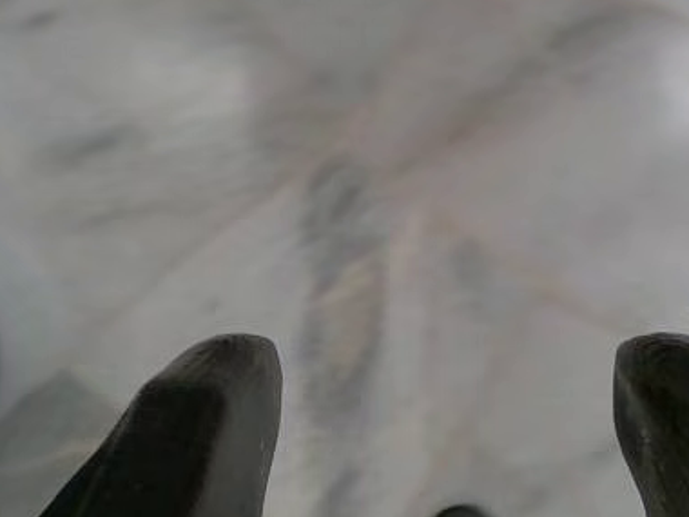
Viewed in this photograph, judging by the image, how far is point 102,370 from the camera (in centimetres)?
76.3

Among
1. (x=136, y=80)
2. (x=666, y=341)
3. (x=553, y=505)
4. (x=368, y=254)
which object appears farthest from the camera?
(x=136, y=80)

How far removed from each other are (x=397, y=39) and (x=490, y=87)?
0.119 meters

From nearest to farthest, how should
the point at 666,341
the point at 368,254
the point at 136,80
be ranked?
the point at 666,341 → the point at 368,254 → the point at 136,80

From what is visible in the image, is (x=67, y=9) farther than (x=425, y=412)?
Yes

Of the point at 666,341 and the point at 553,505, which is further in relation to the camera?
the point at 553,505

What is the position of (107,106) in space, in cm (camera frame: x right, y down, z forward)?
(-26.3, -16.9, 84.8)

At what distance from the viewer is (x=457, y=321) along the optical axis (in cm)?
67.9

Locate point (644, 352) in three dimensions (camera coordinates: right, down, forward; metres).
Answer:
(0.038, 0.012, 0.090)

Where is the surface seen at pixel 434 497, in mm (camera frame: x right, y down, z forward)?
(79, 211, 628)

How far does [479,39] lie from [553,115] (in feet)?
0.400

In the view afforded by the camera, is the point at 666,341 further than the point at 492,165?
No

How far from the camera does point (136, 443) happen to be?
0.067 m

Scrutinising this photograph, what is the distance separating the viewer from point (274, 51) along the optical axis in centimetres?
83.8

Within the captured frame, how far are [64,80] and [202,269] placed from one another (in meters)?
0.290

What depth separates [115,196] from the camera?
0.819m

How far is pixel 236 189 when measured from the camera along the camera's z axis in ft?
2.591

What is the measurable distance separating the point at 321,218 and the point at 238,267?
98 millimetres

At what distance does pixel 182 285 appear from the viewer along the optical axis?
0.766 meters

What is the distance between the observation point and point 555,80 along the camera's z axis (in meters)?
0.792

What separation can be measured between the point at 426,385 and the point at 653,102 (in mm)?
401

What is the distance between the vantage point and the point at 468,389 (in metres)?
0.654

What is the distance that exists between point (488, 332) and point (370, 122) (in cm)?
26.8
